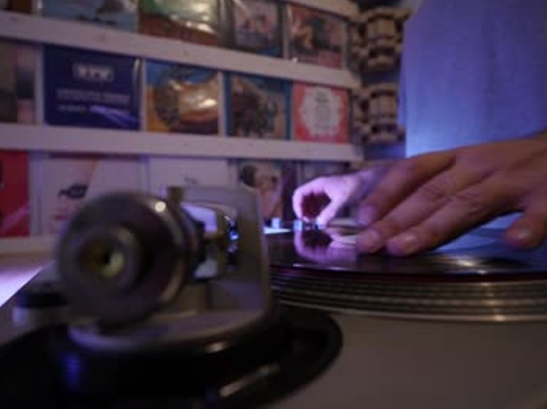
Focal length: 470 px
would the illustrated album artwork at (x=181, y=99) be more than 0.54 metres across
(Y/N) N
How far off is the illustrated album artwork at (x=181, y=99) from whoever took this picture? I'd say 1.77 metres.
